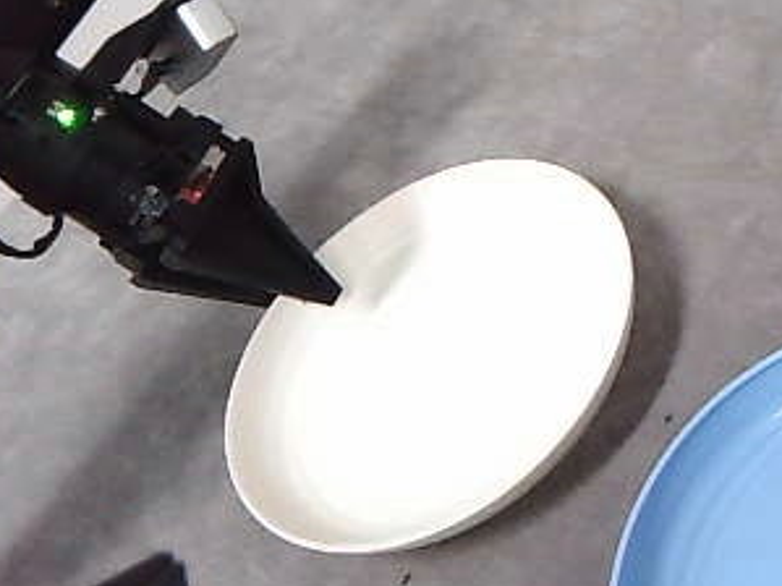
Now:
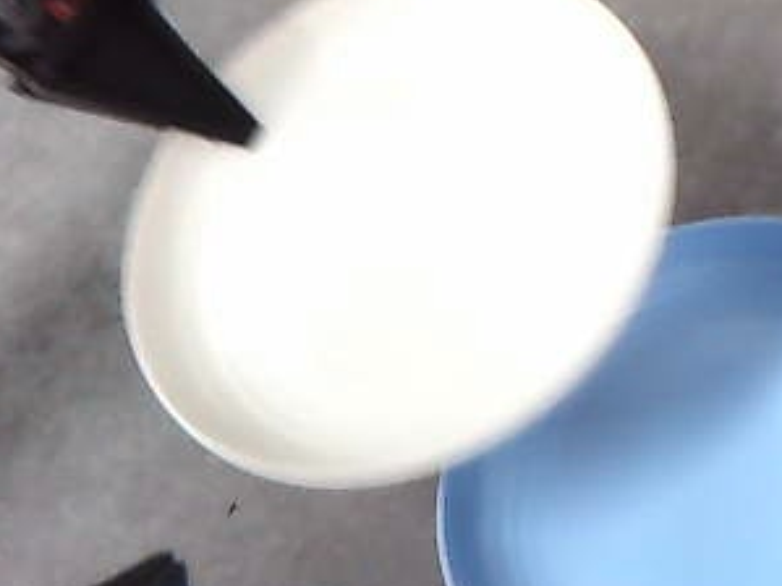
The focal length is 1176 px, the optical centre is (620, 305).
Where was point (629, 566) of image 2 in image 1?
out of view
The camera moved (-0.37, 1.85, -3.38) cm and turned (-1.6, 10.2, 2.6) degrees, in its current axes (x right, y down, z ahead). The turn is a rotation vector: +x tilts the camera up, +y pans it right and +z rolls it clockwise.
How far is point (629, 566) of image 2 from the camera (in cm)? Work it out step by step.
Match in image 1: out of view, so can't triangulate
Depth ≈ 40.7 cm
